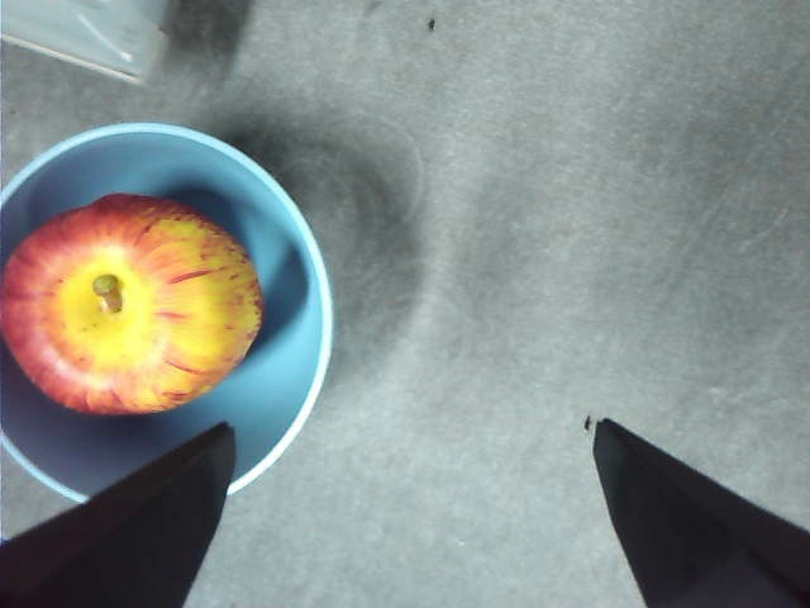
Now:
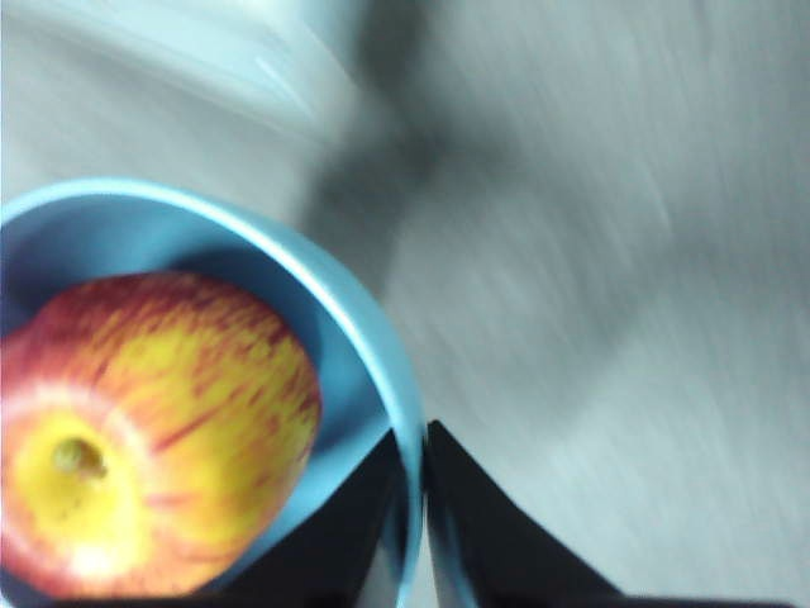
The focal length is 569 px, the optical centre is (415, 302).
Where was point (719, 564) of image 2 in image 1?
[475, 408]
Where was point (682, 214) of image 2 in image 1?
[421, 133]
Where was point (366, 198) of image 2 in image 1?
hidden
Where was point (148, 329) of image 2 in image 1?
moved
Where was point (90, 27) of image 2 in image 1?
out of view
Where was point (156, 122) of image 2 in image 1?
out of view
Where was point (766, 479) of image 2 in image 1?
[500, 332]
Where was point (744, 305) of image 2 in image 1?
[470, 199]
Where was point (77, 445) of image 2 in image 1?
moved
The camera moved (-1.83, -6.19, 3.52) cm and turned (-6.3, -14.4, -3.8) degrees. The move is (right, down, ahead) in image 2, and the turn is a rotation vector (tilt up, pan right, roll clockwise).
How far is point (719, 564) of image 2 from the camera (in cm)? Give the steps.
In image 1: (475, 408)
Lens distortion: small
Without the rotation = (475, 408) rotated by (6.3, 14.4, 3.8) degrees = (619, 357)
Parallax in y = 357 − 564 = -207 px
Pixels from centre = 357 − 302 = 55 px
Depth = (focal length × move down − pixels from centre × move ahead) ÷ parallax = (569 × (-6.19) − 55 × 3.52) ÷ (-207) = (-3522.11 − 193.6) ÷ (-207) = -3715.71 ÷ (-207) = 18.0 cm
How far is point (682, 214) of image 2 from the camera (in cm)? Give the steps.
In image 1: (421, 133)
Lens distortion: small
Without the rotation = (421, 133) rotated by (6.3, 14.4, 3.8) degrees = (585, 60)
Parallax in y = 60 − 214 = -154 px
Pixels from centre = 60 − 302 = -242 px
Depth = (focal length × move down − pixels from centre × move ahead) ÷ parallax = (569 × (-6.19) − (-242) × 3.52) ÷ (-154) = (-3522.11 − (-851.84)) ÷ (-154) = -2670.27 ÷ (-154) = 17.3 cm
